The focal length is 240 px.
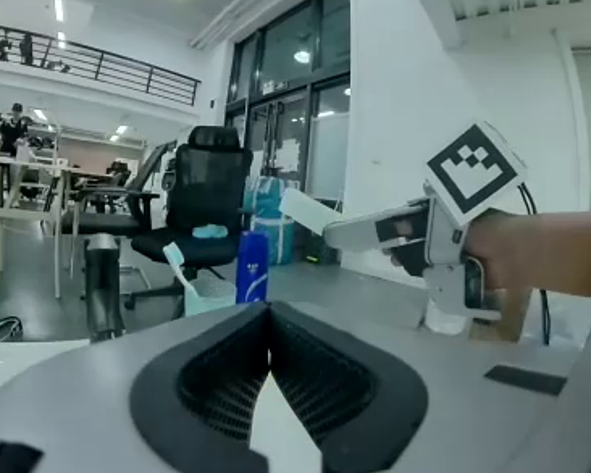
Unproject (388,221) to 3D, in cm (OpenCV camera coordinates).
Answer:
(8.9, -1.2, 23.0)

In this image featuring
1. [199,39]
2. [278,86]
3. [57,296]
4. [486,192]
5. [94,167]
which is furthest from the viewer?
[94,167]

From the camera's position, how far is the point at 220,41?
454.4 cm

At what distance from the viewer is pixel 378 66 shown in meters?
2.32

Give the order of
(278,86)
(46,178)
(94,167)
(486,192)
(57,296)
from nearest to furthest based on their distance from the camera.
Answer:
1. (486,192)
2. (57,296)
3. (46,178)
4. (278,86)
5. (94,167)

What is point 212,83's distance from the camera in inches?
189.90

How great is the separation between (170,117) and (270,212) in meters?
4.29

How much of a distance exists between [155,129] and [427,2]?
6.34 m

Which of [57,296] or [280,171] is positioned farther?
[280,171]

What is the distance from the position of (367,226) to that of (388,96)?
2.72 meters

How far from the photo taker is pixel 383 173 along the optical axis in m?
2.48

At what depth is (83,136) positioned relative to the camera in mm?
4920

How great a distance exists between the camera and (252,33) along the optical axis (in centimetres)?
415.1

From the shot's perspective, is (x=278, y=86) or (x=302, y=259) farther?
(x=278, y=86)

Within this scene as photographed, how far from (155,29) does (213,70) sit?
1873 millimetres

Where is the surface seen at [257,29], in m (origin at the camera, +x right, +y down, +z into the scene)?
(-0.714, -4.402, 4.007)

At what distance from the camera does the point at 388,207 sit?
248.9 centimetres

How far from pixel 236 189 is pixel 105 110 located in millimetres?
4981

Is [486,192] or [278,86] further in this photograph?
[278,86]

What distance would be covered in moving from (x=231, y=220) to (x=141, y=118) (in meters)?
5.10

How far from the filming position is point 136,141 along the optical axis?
606.2cm

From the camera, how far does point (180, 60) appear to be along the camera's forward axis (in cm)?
465.6

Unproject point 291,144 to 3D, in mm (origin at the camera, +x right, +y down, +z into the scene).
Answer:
(-45, -1468, 3719)
